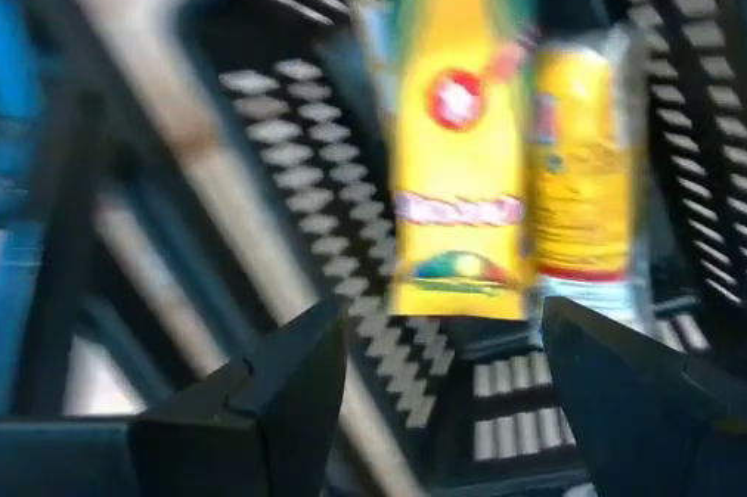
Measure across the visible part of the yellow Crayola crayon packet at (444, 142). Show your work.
Real size ~ 3.6 cm
Opposite edges: (389, 142), (524, 143)
Size in pixels = sqrt((524 - 389)**2 + (143 - 142)**2) = 135 px
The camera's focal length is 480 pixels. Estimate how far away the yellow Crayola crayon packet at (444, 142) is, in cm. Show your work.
Distance = focal length * real size / size in pixels = 480 * 3.6 / 135 = 12.8 cm
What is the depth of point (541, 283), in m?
0.14
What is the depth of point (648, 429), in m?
0.07
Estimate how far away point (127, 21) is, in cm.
16.9
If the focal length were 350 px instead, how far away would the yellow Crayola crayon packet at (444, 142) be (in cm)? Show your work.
Distance = focal length * real size / size in pixels = 350 * 3.6 / 135 = 9.3 cm
